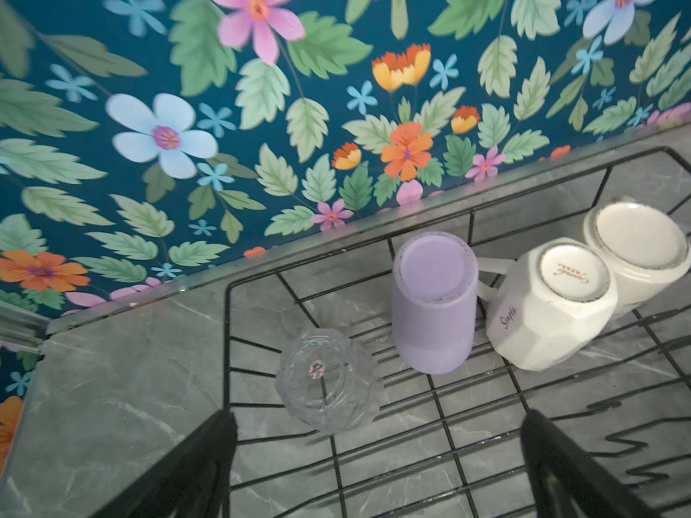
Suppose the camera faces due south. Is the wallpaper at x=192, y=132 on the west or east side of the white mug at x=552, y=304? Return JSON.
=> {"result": "east"}
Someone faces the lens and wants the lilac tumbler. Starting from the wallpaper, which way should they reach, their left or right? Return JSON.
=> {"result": "left"}
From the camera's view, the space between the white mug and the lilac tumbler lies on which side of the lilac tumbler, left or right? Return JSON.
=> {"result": "right"}
